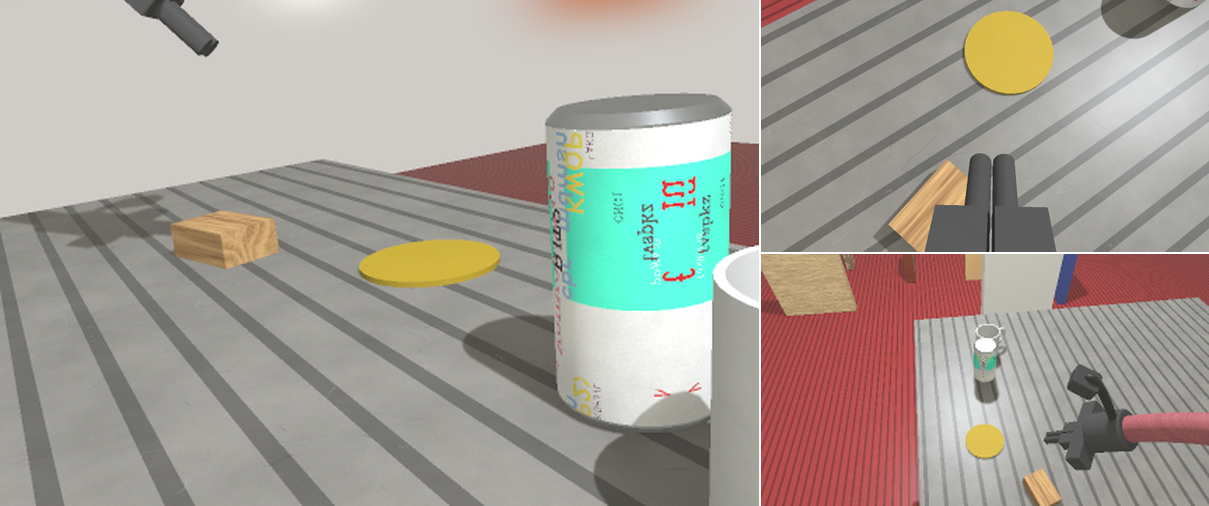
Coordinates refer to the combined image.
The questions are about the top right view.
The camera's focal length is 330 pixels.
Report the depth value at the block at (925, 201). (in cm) 30.1 cm
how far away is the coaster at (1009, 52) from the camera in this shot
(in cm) 36.6 cm
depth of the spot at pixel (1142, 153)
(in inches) 13.9 in
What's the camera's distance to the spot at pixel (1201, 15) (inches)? 15.7 in
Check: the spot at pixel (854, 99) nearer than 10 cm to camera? Nope
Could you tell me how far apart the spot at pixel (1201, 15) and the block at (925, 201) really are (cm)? 38.3 cm
